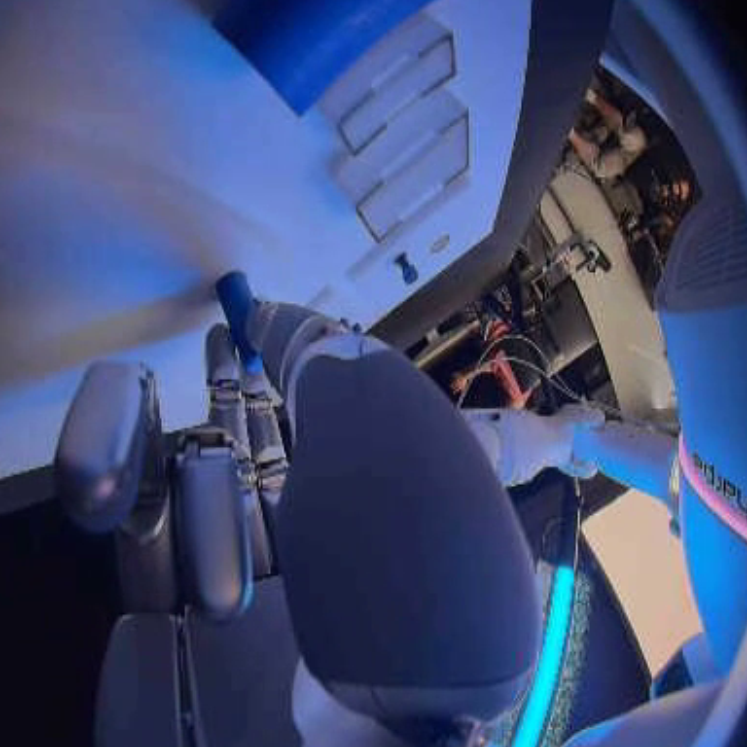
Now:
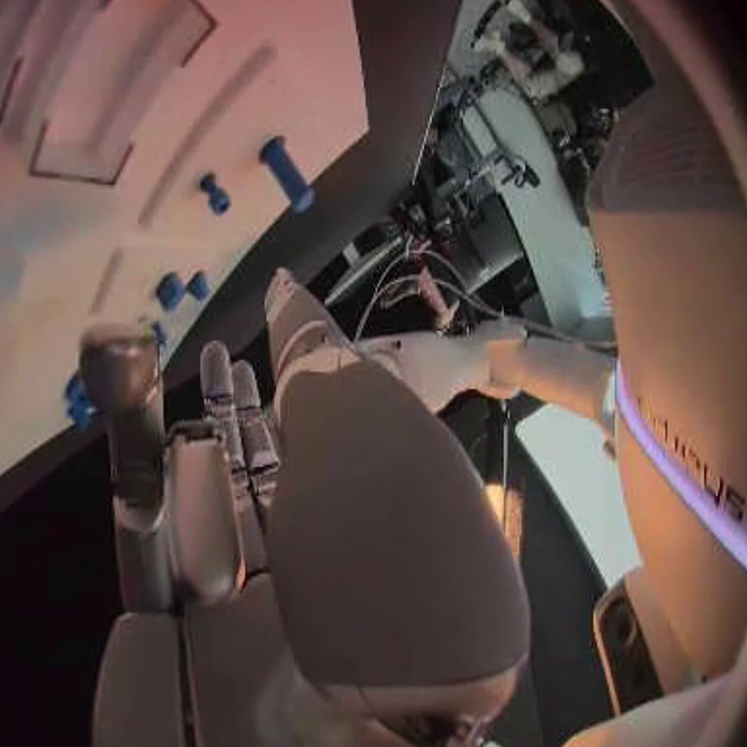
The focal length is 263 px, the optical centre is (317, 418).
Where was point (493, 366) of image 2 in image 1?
[574, 445]
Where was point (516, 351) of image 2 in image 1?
[595, 432]
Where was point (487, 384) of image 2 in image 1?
[567, 462]
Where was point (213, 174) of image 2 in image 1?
[407, 245]
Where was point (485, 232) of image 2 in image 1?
[560, 319]
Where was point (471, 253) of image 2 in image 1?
[548, 340]
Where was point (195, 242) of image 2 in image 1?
[369, 293]
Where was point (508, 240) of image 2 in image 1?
[582, 327]
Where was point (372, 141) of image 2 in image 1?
[492, 237]
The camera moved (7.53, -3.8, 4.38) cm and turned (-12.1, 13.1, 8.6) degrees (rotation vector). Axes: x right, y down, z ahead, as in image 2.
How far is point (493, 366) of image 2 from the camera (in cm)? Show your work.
Same point in image 1: (574, 445)
Lens distortion: too large to triangulate
Estimated depth ≈ 40.4 cm
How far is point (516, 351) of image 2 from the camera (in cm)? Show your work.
Same point in image 1: (595, 432)
Lens distortion: too large to triangulate
Estimated depth ≈ 38.1 cm
